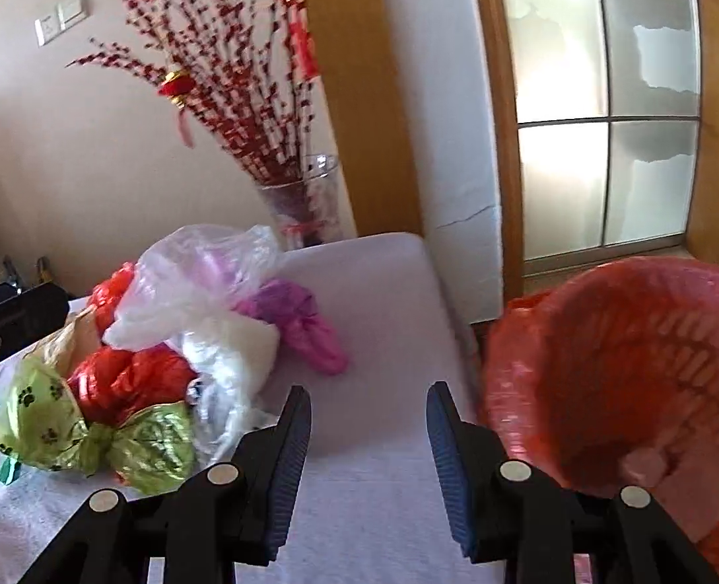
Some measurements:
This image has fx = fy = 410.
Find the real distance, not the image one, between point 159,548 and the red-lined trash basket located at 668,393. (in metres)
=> 0.431 m
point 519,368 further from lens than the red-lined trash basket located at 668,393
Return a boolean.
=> false
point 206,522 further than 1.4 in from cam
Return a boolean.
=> true
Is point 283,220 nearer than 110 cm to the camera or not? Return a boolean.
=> true
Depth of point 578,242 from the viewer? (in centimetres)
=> 136.2 cm
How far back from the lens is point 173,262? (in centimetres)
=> 25.5 cm
